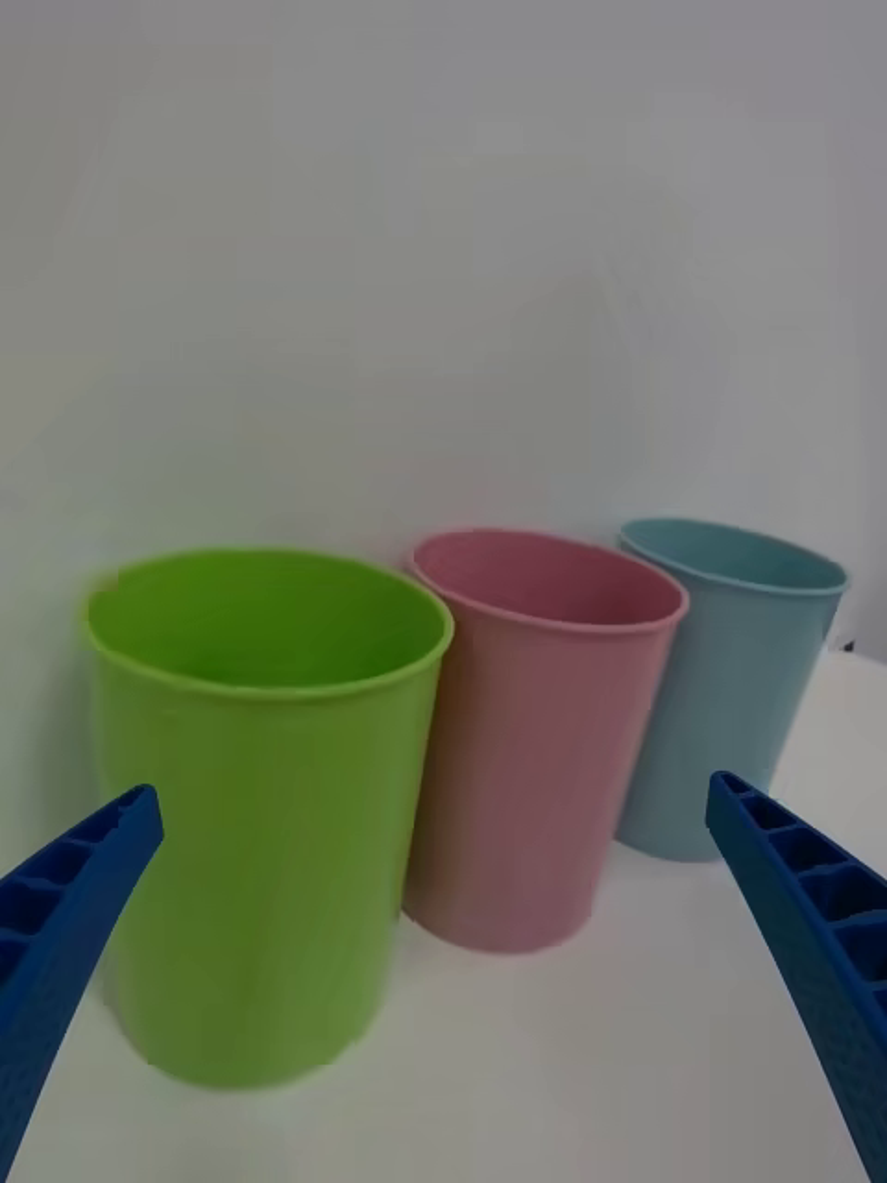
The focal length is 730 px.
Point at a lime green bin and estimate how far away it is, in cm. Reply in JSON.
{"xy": [281, 736], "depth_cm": 27.0}
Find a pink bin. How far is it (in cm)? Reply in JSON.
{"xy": [546, 692], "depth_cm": 37.1}
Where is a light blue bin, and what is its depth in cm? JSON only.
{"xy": [753, 631], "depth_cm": 46.9}
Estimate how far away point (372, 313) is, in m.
0.405
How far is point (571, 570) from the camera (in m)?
0.501
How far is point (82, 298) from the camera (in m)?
0.327
